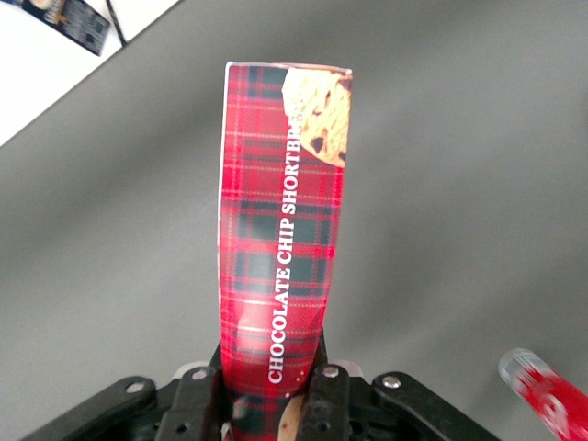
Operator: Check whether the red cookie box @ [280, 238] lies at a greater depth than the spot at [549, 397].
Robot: nope
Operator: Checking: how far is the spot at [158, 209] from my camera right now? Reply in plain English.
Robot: I'd say 41.5 centimeters.
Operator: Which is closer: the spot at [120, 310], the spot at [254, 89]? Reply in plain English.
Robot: That's the spot at [254, 89].
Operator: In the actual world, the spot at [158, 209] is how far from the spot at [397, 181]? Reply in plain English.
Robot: Roughly 27.6 centimeters in a straight line.
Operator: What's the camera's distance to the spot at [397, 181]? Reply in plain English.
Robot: It's 40.0 centimeters away.
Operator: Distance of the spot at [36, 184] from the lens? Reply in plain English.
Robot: About 41.7 centimeters from the camera.
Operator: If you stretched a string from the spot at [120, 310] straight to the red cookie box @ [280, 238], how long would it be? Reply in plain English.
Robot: Approximately 39.9 centimeters.
